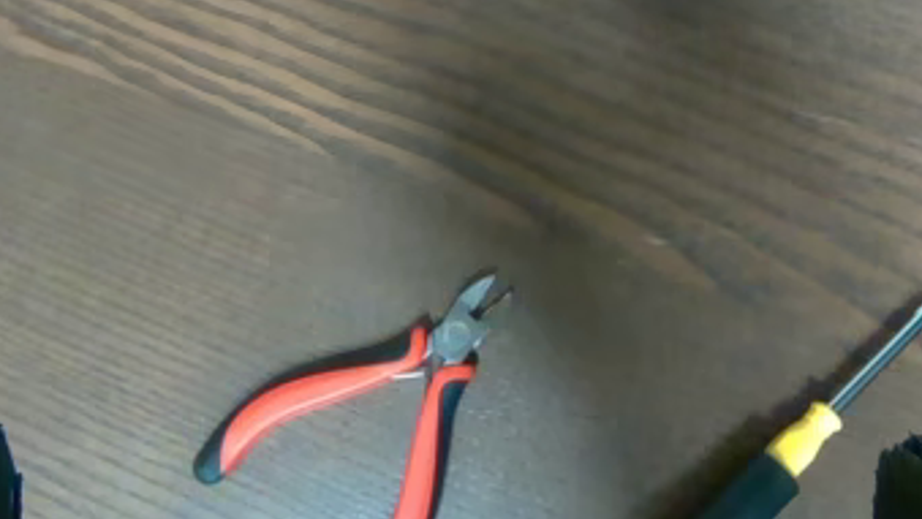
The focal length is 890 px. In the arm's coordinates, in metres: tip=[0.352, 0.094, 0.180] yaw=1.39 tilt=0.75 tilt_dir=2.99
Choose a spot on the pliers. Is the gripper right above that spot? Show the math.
Pliers: at (428, 354)
Where the gripper would land: (461, 448)
Gap right in the image ≈ -0.010 m
Gap up in the image ≈ 0.029 m
Image right, in the arm's axes = (cos(yaw), sin(yaw)) = (cos(1.39), sin(1.39)) = (0.180, 0.984)
Image up, in the arm's axes = (-sin(yaw), cos(yaw)) = (-0.984, 0.180)
Move = gap right · image right + gap up · image up = -0.010 · (0.180, 0.984) + 0.029 · (-0.984, 0.180) = (-0.030, -0.005) m
Target = tip + move = (0.352, 0.094) + (-0.030, -0.005) = (0.322, 0.089) m
Distance to move = √((-0.030)² + (-0.005)²) = 0.030 m
Lined up (within 0.02 m)? 0.030 ≥ 0.02, so no
